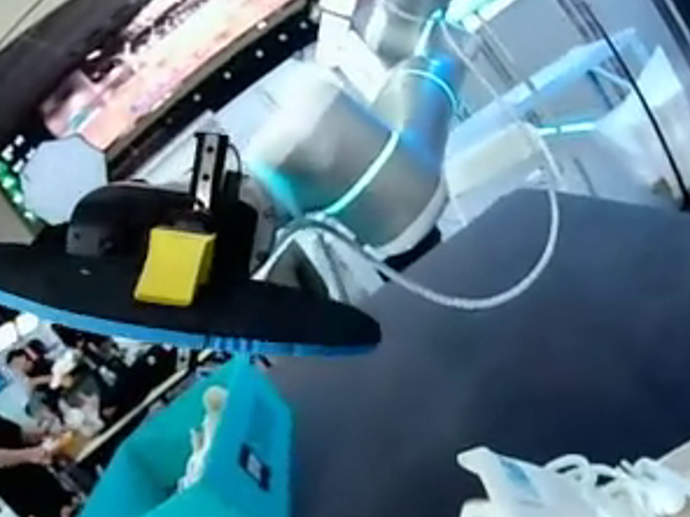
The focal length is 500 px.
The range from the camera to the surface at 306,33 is 6.84 meters.
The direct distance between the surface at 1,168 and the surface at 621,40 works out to 7.51 meters.
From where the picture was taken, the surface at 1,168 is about 5.98 meters away.
